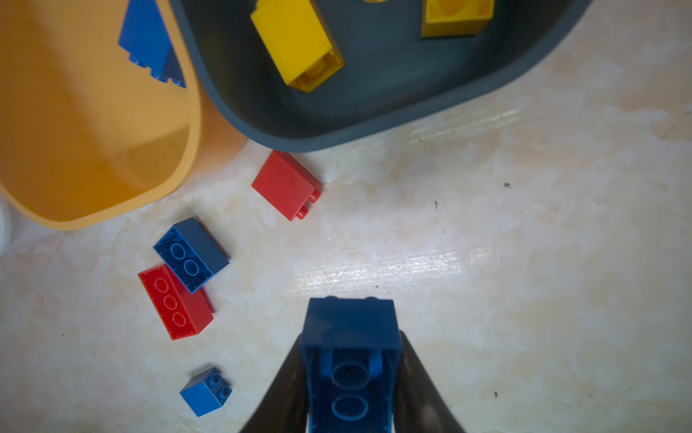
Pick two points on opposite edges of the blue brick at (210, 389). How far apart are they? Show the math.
Physical size ≈ 4.2 cm
Endpoints: (189, 405), (224, 379)
Size in pixels = √((224 − 189)² + (405 − 379)²) = 44 px
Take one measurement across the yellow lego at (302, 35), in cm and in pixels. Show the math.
Physical size ≈ 3.3 cm
Endpoints: (269, 53), (325, 24)
Size in pixels = √((325 − 269)² + (53 − 24)²) = 63 px
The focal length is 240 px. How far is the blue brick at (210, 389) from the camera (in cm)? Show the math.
Depth = focal length × physical size ÷ size in pixels = 240 × 4.2 ÷ 44 = 22.9 cm
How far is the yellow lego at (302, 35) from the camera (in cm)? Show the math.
Depth = focal length × physical size ÷ size in pixels = 240 × 3.3 ÷ 63 = 12.6 cm
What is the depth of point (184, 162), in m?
0.122
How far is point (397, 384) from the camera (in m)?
0.077
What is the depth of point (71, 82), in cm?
19.2
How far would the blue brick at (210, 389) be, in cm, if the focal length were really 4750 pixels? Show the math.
Depth = focal length × physical size ÷ size in pixels = 4750 × 4.2 ÷ 44 = 453.4 cm
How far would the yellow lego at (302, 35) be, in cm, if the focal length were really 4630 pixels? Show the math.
Depth = focal length × physical size ÷ size in pixels = 4630 × 3.3 ÷ 63 = 242.5 cm
